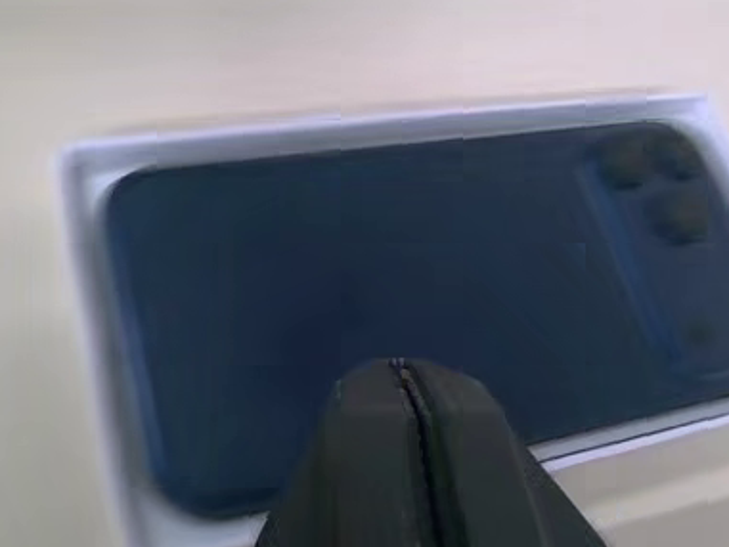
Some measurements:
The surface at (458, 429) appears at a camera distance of 7.1 centimeters.
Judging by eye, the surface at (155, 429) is 13.1 centimeters from the camera.
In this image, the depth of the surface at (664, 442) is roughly 17.4 centimeters.
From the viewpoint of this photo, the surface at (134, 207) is 15.2 centimeters away.
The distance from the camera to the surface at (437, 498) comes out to 6.5 centimeters.
